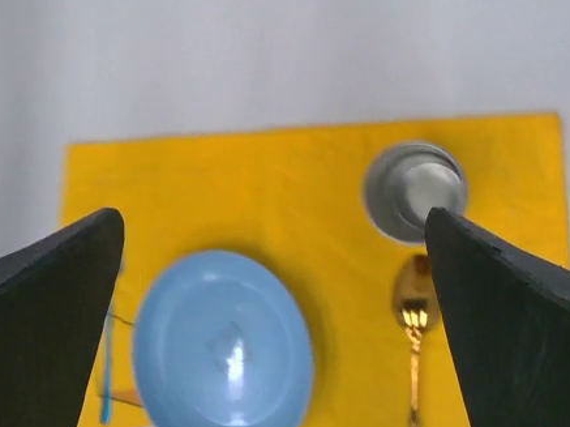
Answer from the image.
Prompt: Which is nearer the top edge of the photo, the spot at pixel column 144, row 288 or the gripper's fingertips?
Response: The gripper's fingertips.

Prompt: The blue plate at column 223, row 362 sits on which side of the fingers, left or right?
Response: Left.

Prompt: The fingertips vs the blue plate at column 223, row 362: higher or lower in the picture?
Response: Higher.

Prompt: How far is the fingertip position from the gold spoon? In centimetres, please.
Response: Around 33.1 centimetres.

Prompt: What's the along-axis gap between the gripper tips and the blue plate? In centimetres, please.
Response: Around 8.2 centimetres.

